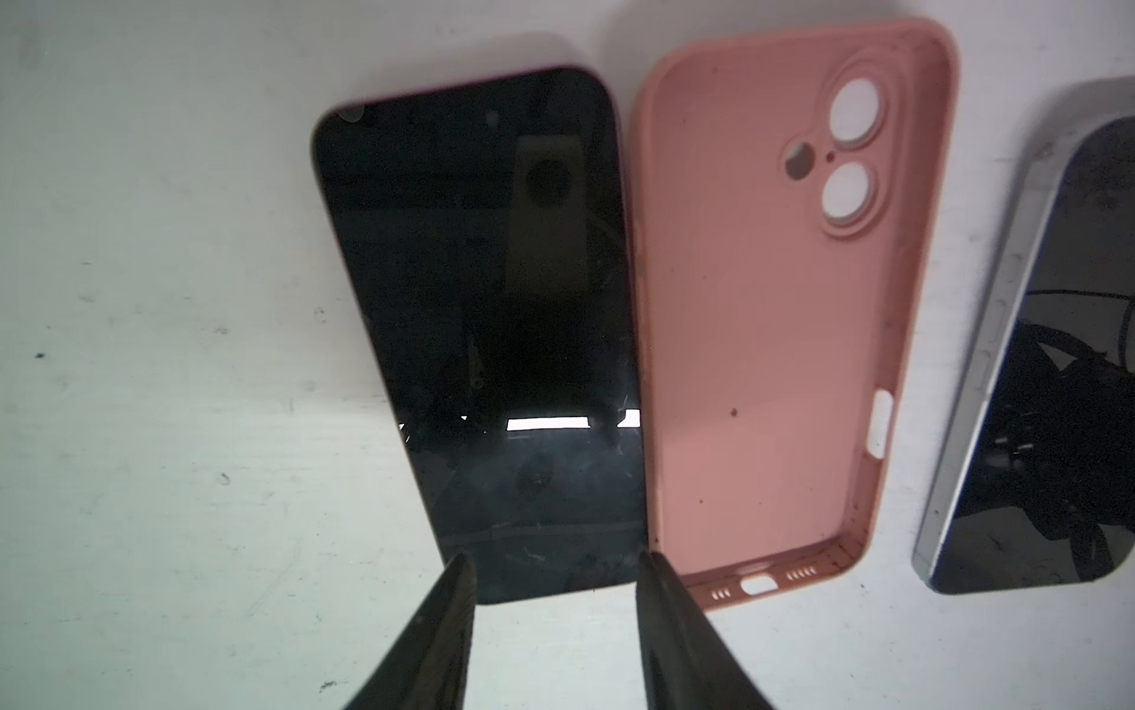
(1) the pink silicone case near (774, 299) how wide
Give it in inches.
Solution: Approximately 3.2in
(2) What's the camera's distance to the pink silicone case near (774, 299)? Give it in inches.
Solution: Approximately 4.5in
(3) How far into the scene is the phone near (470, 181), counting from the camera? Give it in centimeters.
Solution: Approximately 9.9cm
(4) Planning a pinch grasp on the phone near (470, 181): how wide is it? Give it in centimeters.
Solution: Approximately 7.2cm
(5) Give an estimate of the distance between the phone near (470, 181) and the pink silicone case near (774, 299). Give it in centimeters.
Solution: Approximately 8.9cm
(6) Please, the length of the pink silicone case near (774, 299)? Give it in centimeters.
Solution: Approximately 16.2cm
